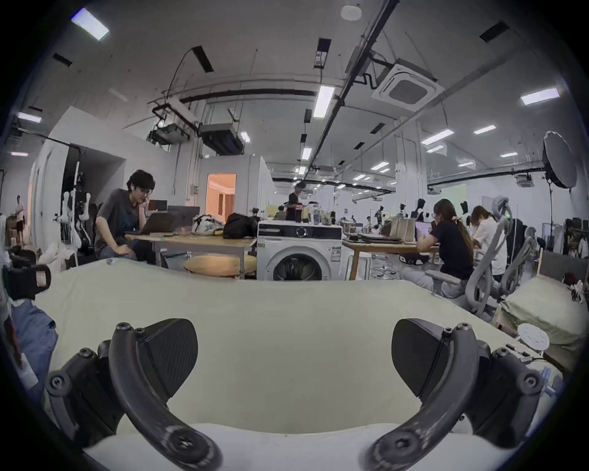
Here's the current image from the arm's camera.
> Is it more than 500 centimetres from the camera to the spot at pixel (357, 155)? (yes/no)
yes
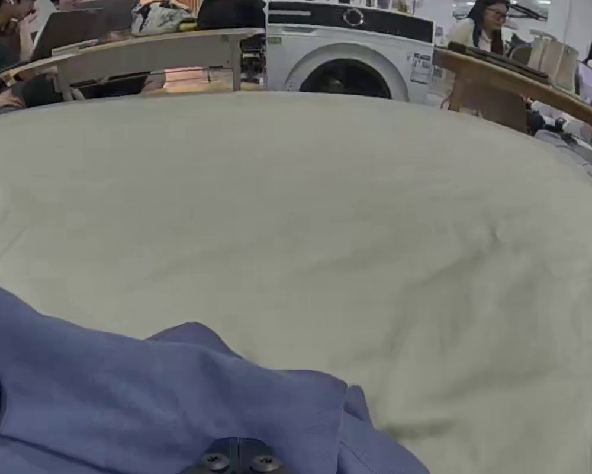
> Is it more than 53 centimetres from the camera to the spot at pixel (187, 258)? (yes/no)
no
